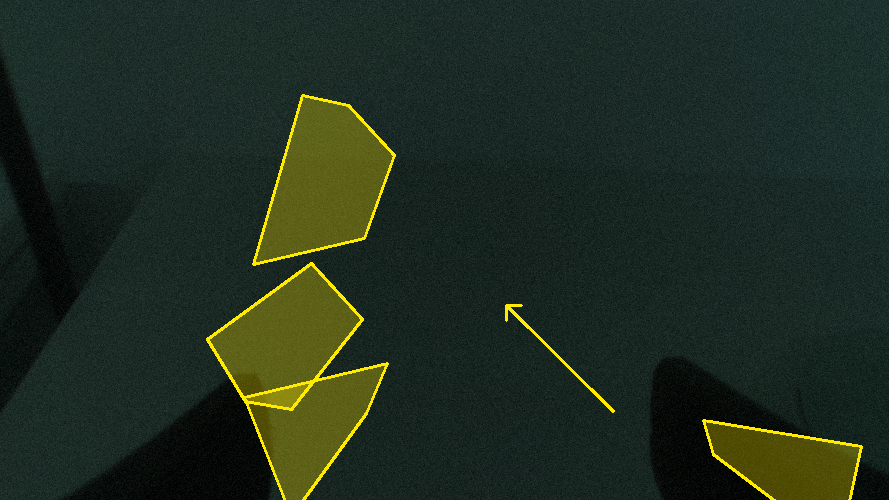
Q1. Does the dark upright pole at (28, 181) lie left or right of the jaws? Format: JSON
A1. {"estimate": "left"}

